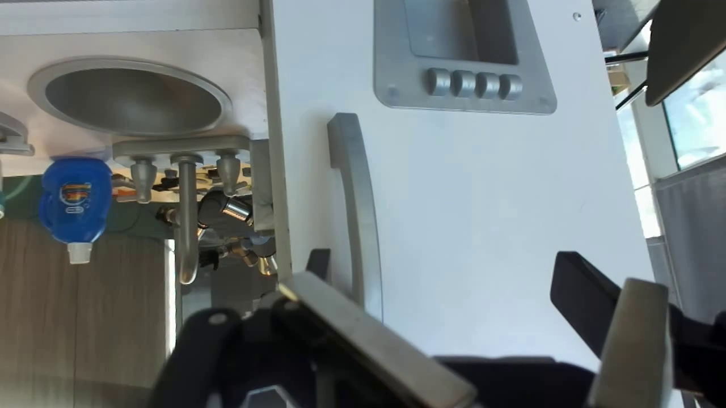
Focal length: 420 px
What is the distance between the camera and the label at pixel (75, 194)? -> Along the camera's viewing axis, the label at pixel (75, 194) is 49.0 centimetres out.
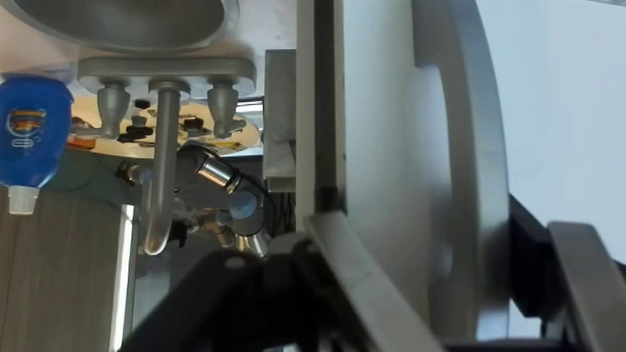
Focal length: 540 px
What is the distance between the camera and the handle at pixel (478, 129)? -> Along the camera's viewing axis, the handle at pixel (478, 129) is 14.5 centimetres out.
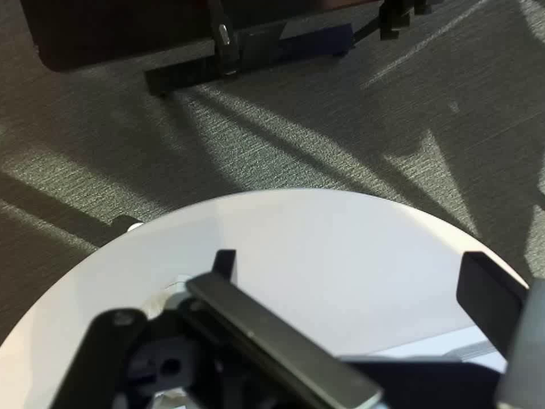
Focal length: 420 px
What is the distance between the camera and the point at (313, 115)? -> Along the camera's viewing axis, the point at (313, 115) is 116.5 centimetres out.
